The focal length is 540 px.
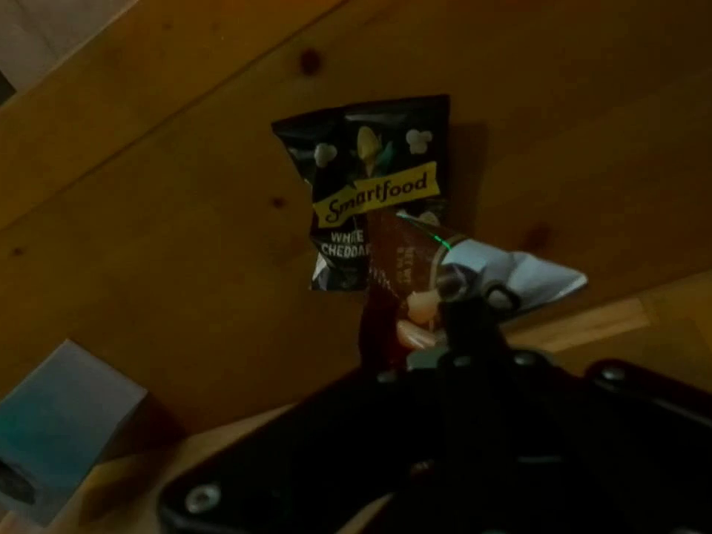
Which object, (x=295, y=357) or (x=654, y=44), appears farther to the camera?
(x=295, y=357)

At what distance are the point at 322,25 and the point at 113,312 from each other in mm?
377

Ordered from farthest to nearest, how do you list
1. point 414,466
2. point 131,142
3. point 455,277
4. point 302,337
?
point 302,337
point 131,142
point 455,277
point 414,466

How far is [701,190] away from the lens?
0.393m

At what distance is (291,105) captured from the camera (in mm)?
430

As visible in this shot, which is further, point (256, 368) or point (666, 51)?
point (256, 368)

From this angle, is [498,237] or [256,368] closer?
[498,237]

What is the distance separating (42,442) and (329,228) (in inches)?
15.57

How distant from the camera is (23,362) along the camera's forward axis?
0.665m

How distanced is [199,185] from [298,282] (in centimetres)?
12.4

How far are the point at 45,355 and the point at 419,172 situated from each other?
0.514 metres

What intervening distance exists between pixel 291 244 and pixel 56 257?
260 millimetres

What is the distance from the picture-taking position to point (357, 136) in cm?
39.0

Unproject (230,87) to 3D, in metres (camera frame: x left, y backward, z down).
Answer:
(0.099, -0.434, -0.142)

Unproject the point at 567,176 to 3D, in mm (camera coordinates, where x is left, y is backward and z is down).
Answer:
(-160, -410, -69)

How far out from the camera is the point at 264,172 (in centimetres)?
46.5

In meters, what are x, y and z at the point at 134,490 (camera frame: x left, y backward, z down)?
(0.259, -0.642, 0.262)

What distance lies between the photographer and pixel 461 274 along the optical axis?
0.555 ft

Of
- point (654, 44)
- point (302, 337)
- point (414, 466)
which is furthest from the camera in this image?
point (302, 337)

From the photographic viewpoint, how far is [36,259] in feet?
1.883

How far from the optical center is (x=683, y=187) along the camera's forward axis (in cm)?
39.4

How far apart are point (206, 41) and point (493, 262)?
34.3 cm

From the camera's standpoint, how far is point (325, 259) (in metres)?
0.451
